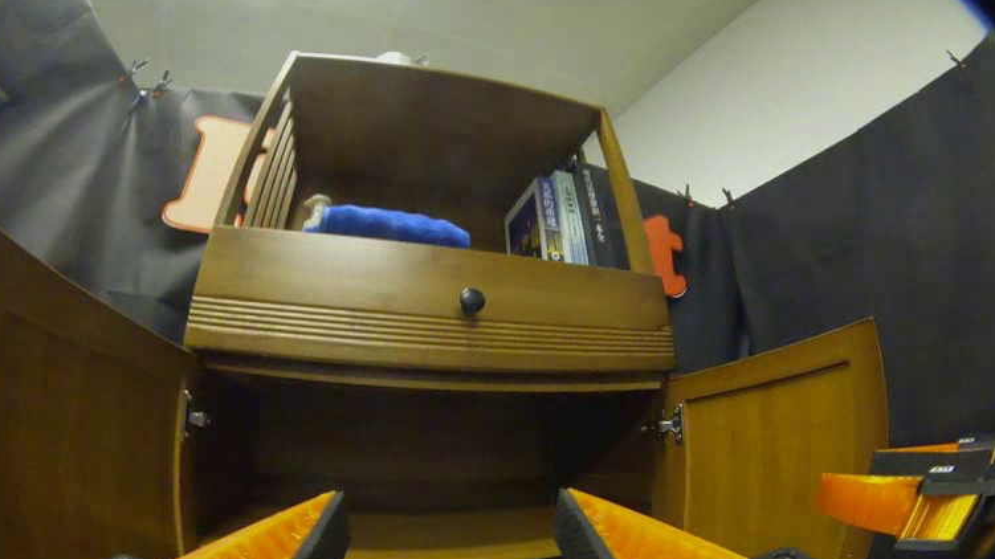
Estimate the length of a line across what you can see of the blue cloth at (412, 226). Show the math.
Physical size ≈ 17.1 cm
Edges: (322, 217), (468, 233)
Apparent size = √((468 - 322)² + (233 - 217)²) = 147 px
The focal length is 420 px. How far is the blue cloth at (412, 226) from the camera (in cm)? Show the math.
Depth = focal length × physical size / apparent size = 420 × 17.1 / 147 = 48.9 cm
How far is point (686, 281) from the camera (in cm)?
108.8
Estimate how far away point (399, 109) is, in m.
0.692
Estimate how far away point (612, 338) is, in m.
0.451
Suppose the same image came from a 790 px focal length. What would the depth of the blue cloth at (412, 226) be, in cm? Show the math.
Depth = focal length × physical size / apparent size = 790 × 17.1 / 147 = 91.9 cm
